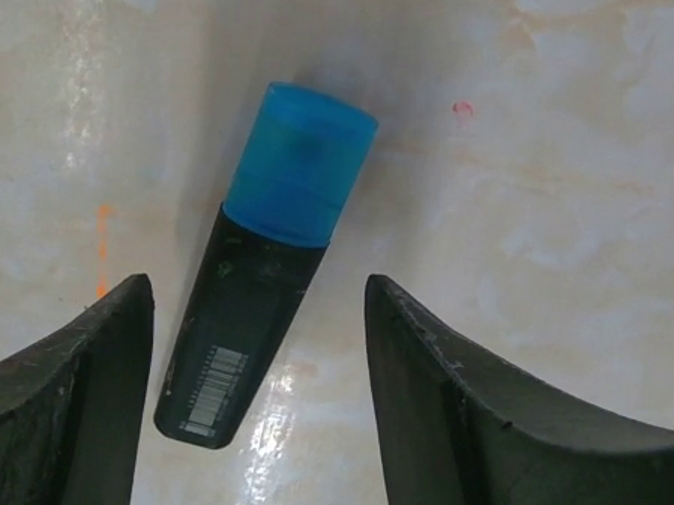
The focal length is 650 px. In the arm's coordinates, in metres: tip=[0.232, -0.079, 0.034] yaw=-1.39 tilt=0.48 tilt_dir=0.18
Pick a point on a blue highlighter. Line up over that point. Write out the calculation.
Blue highlighter: pixel (309, 142)
Spot straight below the gripper: (259, 270)
Error right in the image ~ 0.011 m
Error up in the image ~ 0.033 m
Image right, in the arm's axes = (cos(yaw), sin(yaw)) = (cos(-1.39), sin(-1.39)) = (0.180, -0.984)
Image up, in the arm's axes = (-sin(yaw), cos(yaw)) = (0.984, 0.180)
Move = error right * image right + error up * image up = 0.011 * (0.180, -0.984) + 0.033 * (0.984, 0.180) = (0.034, -0.005) m
Target = tip + move = (0.232, -0.079) + (0.034, -0.005) = (0.266, -0.084) m
Distance to move = sqrt(0.034**2 + (-0.005)**2) = 0.034 m
Lined up already (within 0.02 m)? 0.034 >= 0.02, so no
